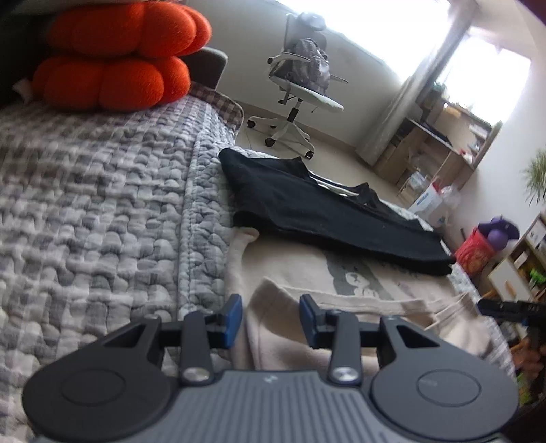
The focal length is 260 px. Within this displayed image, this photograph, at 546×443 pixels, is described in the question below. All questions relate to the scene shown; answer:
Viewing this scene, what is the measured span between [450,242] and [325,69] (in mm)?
1649

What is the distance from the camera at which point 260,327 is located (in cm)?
15.3

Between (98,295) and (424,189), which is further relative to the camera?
(424,189)

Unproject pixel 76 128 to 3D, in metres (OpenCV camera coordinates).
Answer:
(-0.282, -0.163, 0.264)

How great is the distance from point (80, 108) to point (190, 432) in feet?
1.541

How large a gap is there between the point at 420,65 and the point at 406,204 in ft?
4.612

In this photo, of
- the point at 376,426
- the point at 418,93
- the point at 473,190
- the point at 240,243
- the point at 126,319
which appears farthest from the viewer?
the point at 418,93

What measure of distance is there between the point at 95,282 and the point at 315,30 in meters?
2.117

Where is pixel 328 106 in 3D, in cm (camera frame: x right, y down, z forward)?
(38.1, -87.3, 147.1)

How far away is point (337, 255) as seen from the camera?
25.8cm

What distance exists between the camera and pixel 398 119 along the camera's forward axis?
6.555ft

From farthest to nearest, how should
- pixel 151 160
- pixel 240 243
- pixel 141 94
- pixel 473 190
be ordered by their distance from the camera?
pixel 473 190 > pixel 141 94 > pixel 151 160 > pixel 240 243

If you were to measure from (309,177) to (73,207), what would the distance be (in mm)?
306

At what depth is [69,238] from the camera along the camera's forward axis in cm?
16.4

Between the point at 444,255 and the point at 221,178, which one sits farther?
the point at 444,255

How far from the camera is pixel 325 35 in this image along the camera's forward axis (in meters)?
1.612

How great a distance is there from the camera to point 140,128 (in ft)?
1.013

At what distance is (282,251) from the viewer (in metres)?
0.220

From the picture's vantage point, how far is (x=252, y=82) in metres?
1.826

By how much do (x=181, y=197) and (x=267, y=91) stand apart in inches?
81.10

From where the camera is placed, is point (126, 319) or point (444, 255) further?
point (444, 255)

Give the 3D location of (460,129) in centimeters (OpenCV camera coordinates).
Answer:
(180.7, -106.2, 175.2)

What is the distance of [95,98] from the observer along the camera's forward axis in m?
0.296
